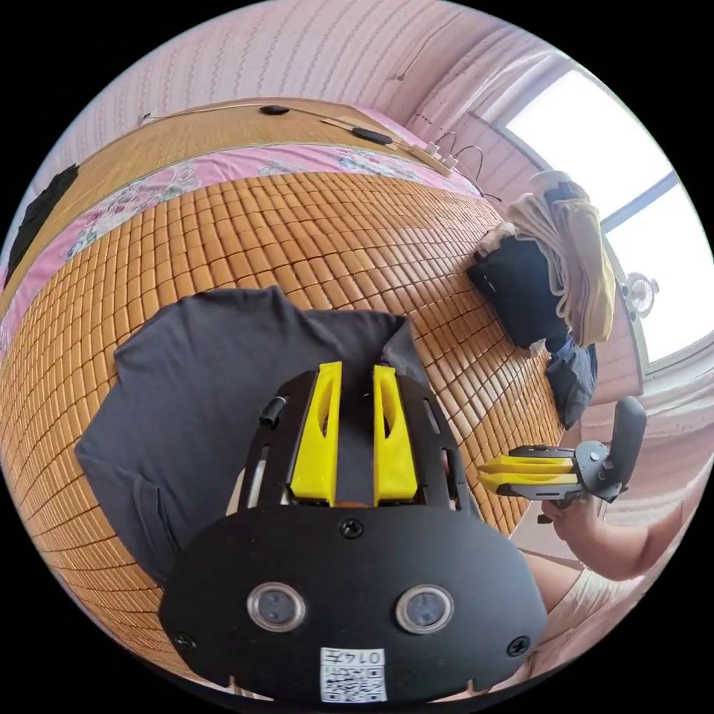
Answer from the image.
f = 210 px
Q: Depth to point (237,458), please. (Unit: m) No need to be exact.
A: About 0.17 metres
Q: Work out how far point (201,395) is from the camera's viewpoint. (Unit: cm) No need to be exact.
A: About 17 centimetres
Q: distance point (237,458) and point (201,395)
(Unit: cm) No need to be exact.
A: About 7 centimetres
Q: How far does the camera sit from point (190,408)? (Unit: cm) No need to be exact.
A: About 16 centimetres
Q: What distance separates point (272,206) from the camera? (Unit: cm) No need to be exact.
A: About 27 centimetres
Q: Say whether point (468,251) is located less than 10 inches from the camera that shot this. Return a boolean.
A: False
